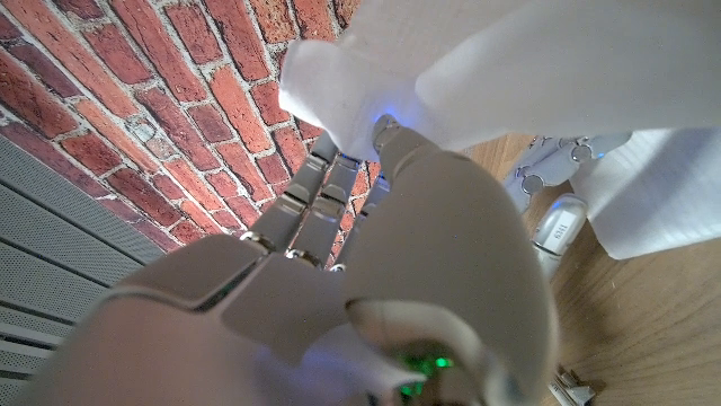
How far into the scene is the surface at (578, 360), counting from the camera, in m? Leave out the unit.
0.284

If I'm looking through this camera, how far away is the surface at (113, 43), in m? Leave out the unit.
0.418

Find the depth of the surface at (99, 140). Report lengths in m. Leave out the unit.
0.527

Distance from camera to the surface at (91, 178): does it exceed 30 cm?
yes

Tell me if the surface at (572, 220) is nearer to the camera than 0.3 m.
yes

